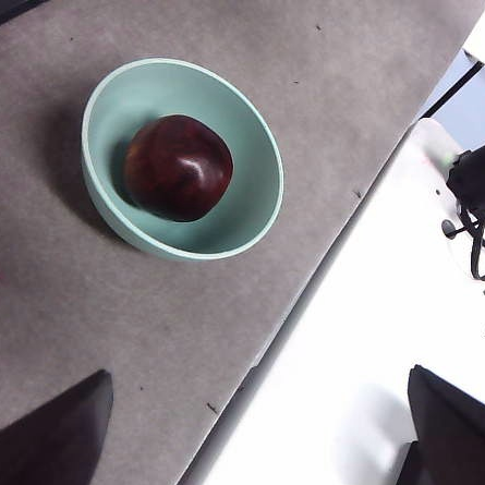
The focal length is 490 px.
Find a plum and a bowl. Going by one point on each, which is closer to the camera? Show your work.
Plum: pixel (179, 168), depth ≈ 27.1 cm
Bowl: pixel (259, 164), depth ≈ 31.8 cm
Depths: 27.1 < 31.8
Answer: plum
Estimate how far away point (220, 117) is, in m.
0.322
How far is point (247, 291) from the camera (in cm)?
33.7
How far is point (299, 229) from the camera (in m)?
0.375
